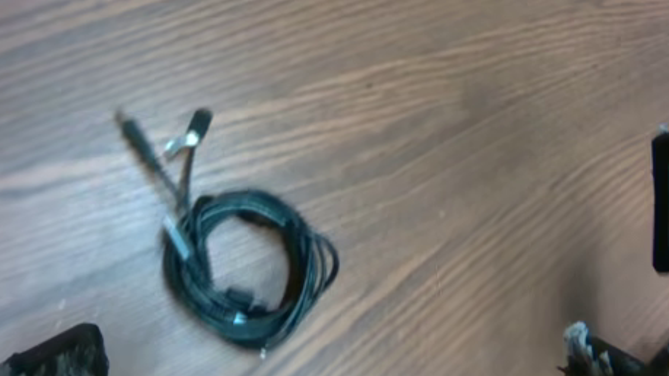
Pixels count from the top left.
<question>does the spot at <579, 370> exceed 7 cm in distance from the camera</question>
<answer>Yes.</answer>
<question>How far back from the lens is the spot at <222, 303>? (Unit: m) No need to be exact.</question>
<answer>0.31</answer>
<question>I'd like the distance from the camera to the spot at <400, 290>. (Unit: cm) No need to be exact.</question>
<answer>37</answer>
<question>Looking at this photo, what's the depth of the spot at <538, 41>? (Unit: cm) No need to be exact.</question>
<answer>51</answer>
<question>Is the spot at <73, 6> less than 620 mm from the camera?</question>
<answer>Yes.</answer>
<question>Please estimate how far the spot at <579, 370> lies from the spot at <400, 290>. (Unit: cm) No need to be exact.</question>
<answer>28</answer>
